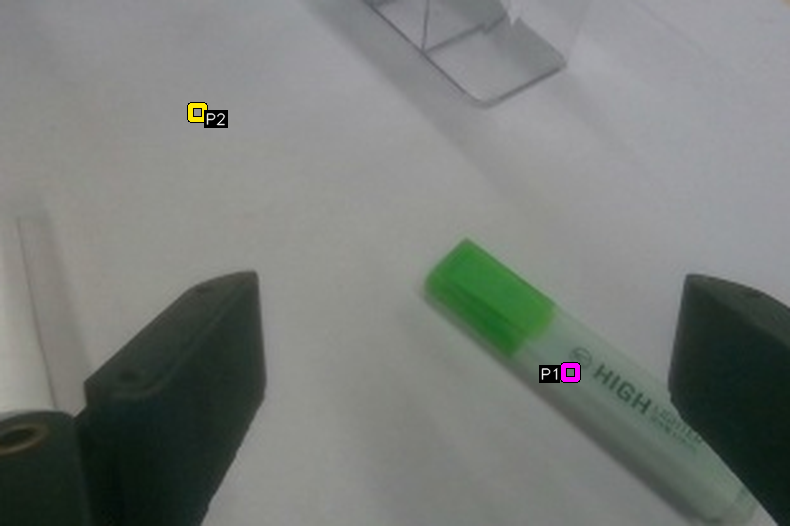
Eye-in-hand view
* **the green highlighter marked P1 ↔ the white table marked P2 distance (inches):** 7.1
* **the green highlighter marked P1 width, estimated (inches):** 1.1
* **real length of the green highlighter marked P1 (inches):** 4.8
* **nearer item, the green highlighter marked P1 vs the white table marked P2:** green highlighter
